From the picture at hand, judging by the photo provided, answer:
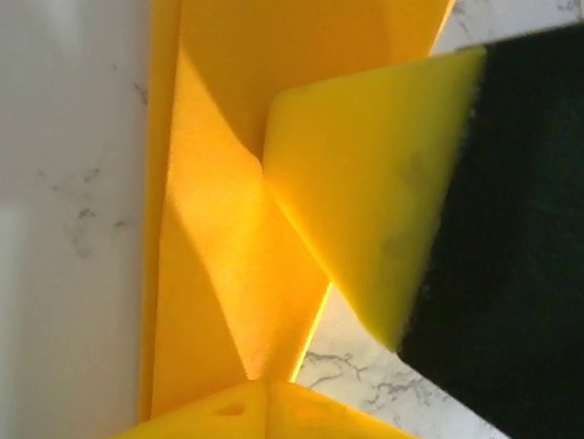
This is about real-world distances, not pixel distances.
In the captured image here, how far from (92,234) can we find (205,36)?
0.110ft

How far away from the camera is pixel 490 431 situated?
143 mm

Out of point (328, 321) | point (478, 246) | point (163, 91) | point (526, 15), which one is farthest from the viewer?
point (526, 15)

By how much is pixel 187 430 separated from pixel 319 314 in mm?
36

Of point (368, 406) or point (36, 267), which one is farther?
point (368, 406)

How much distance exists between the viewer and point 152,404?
78mm

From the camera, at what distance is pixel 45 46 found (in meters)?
0.066

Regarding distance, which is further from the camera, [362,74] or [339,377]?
[339,377]

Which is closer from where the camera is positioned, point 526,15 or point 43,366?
point 43,366

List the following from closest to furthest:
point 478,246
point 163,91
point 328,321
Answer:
point 478,246, point 163,91, point 328,321

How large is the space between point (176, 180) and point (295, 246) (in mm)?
26

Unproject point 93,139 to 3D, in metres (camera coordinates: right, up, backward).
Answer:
(-0.027, 0.011, -0.070)

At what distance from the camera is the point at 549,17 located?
0.140m

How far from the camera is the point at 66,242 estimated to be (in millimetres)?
69

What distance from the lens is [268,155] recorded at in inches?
3.25

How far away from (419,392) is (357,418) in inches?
2.03

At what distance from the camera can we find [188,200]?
0.078 metres

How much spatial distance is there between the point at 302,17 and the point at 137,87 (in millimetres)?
31

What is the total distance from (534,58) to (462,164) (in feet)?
0.037

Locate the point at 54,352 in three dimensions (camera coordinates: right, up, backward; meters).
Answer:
(-0.033, -0.019, -0.069)

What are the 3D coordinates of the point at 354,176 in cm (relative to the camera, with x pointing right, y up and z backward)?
(0.8, 0.5, -6.4)

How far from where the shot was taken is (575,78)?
4.7 centimetres

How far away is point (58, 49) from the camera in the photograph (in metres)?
0.067
